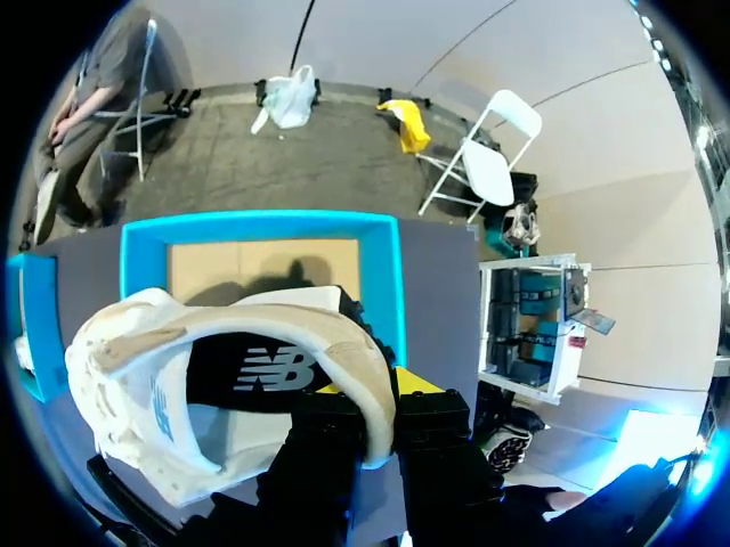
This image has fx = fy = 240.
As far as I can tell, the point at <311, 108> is 1.2 m from the camera.
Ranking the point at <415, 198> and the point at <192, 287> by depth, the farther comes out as the point at <415, 198>.
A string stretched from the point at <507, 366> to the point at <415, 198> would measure 1.2 m.
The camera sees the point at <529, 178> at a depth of 1.3 m.
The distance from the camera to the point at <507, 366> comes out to 1.3 m.
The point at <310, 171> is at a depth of 1.2 m.
